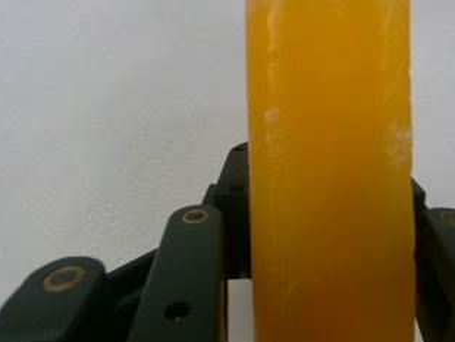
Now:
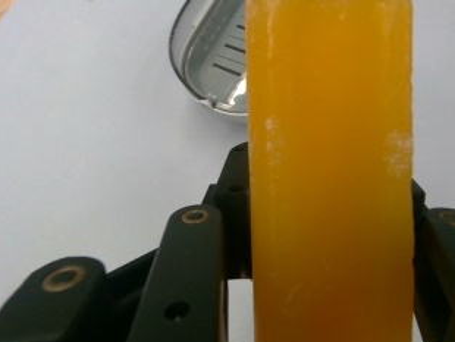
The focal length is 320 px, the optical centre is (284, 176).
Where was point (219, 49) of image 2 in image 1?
out of view
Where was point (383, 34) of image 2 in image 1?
moved
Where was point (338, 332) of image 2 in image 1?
moved
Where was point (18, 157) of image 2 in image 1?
out of view
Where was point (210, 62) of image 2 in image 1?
out of view
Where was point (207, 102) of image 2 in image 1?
out of view
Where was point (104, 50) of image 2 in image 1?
out of view
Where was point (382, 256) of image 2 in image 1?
moved
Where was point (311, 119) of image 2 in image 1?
moved
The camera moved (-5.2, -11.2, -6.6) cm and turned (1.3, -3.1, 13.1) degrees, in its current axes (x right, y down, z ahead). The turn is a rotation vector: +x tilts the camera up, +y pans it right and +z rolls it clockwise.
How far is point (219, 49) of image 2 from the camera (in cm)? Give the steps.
Same point in image 1: out of view, so can't triangulate
Depth ≈ 22.5 cm
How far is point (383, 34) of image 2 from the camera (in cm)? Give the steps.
Same point in image 1: it moved, so can't triangulate
Depth ≈ 7.0 cm
